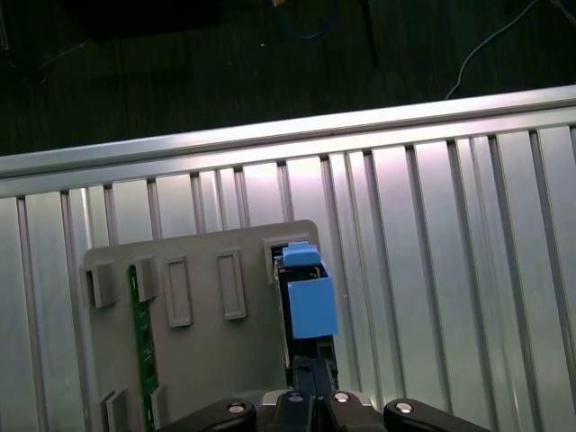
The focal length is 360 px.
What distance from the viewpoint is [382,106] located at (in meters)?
1.17

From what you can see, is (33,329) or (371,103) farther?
(371,103)

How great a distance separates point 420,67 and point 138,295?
1.21m

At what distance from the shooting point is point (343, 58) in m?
1.17

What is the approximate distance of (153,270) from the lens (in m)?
0.30

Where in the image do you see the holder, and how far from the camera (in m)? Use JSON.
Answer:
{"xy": [208, 360], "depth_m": 0.306}

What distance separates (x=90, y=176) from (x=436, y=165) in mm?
314

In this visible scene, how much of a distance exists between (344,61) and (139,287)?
1098mm

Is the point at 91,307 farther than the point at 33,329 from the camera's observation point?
No

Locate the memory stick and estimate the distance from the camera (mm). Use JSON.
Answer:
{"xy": [139, 316], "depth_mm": 288}

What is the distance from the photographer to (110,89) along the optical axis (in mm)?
1138

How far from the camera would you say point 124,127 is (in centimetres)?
113.3

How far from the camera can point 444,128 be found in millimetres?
327

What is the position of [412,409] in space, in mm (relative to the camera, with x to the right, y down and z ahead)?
(35, 53, 99)

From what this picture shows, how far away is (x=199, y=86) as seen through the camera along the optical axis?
1.14m

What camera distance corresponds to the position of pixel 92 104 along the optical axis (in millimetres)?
1136

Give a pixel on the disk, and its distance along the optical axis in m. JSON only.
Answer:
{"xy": [310, 305], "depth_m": 0.160}

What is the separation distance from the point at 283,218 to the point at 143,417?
19.7cm

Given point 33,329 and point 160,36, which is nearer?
point 33,329

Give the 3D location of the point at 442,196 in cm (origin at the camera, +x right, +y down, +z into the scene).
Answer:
(14.1, -2.2, 32.6)
